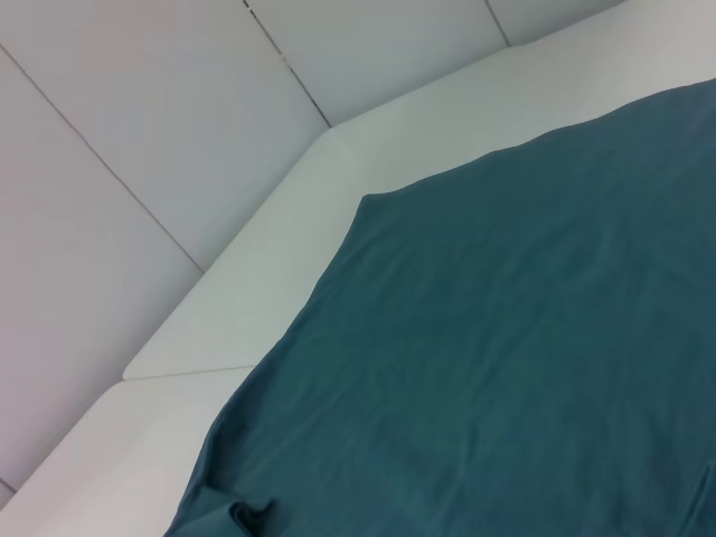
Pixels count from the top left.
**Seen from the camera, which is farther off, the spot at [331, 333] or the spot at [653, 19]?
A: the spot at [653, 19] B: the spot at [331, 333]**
A

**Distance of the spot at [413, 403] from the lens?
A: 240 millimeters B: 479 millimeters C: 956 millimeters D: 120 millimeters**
B

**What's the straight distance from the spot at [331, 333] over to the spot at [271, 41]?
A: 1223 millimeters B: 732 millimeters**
B

